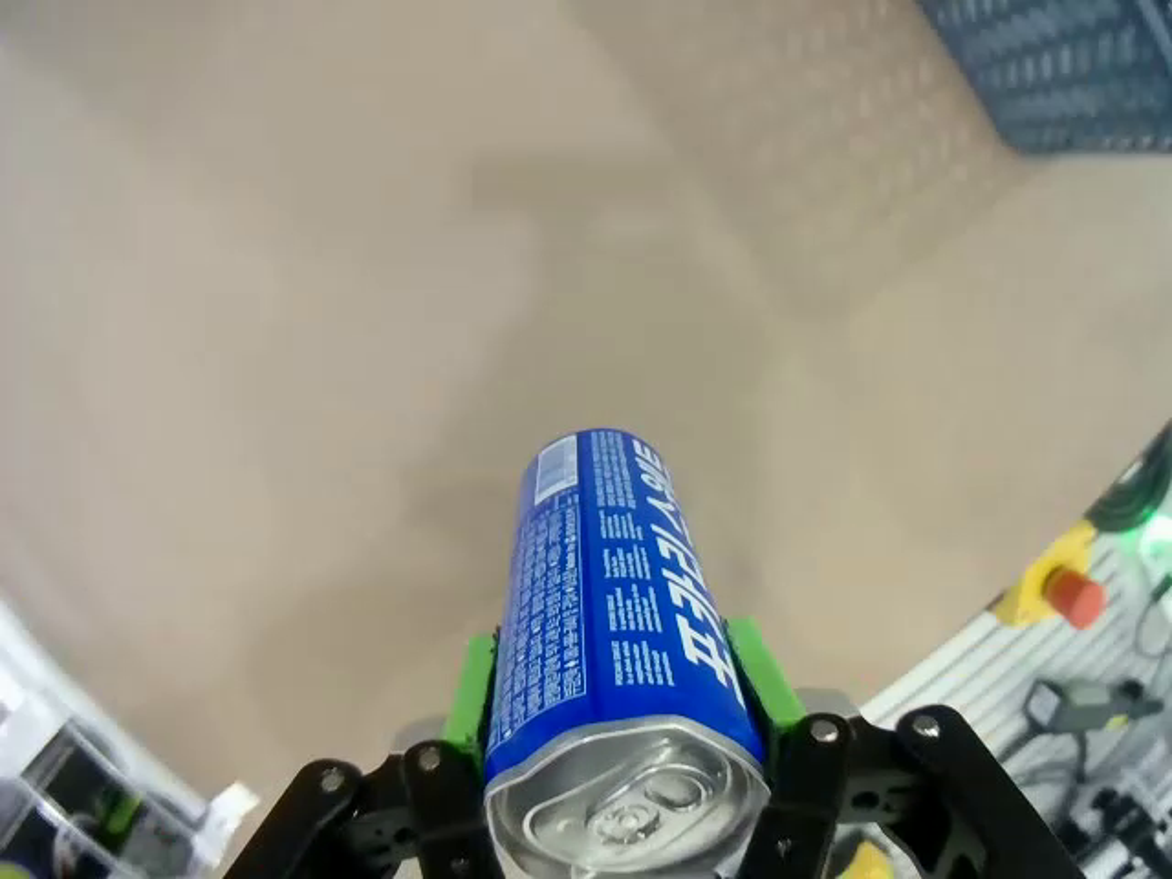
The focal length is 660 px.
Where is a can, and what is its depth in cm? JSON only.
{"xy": [625, 751], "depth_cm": 9.7}
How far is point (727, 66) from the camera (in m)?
0.229
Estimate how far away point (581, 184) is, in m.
0.237
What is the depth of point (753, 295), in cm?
25.4
